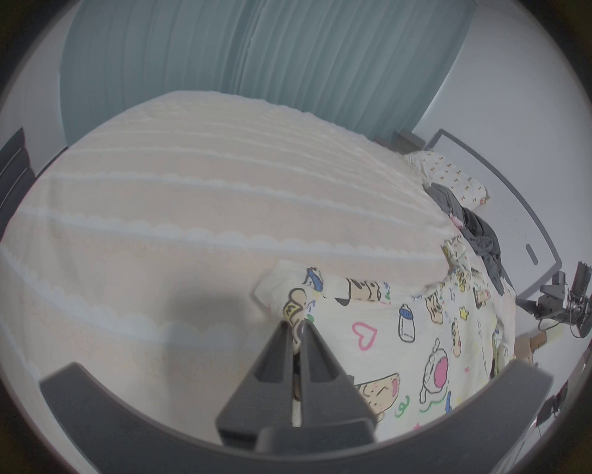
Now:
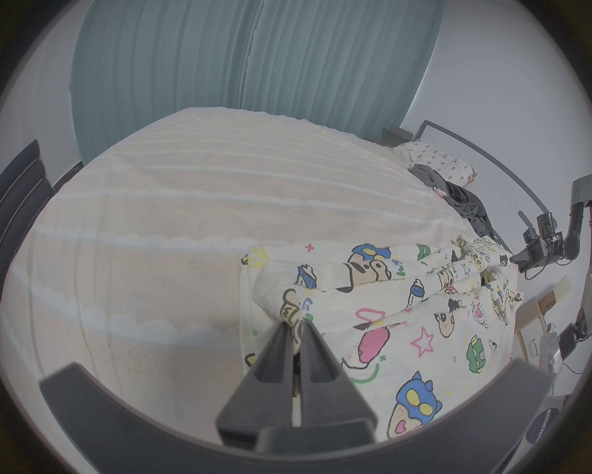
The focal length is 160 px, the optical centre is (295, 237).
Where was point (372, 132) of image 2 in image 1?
[382, 134]
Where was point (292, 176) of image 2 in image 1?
[277, 245]
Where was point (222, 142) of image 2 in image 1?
[180, 150]
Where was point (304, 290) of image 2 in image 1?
moved
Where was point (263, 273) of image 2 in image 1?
moved
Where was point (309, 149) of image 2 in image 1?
[313, 162]
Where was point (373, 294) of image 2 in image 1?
moved
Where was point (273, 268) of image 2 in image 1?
moved
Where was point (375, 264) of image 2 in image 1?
moved
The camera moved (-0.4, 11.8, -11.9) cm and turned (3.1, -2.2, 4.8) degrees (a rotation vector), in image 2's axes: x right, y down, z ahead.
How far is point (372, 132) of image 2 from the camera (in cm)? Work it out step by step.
In image 1: (382, 134)
Lens distortion: too large to triangulate
Estimated depth: about 151.1 cm
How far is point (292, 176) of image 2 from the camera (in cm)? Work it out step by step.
In image 1: (277, 245)
Lens distortion: small
Corrected for the turn = (277, 245) rotated by (-3.1, 2.2, -4.8) degrees = (284, 255)
Shift in y = 255 - 176 = 79 px
Pixels from centre = 255 - 237 = 18 px
Depth = (focal length * move down - pixels from centre * move ahead) / shift = (160 * 11.8 - 18 * (-11.9)) / 79 = (1888 - (-214.2)) / 79 = 2102.2 / 79 = 26.6 cm
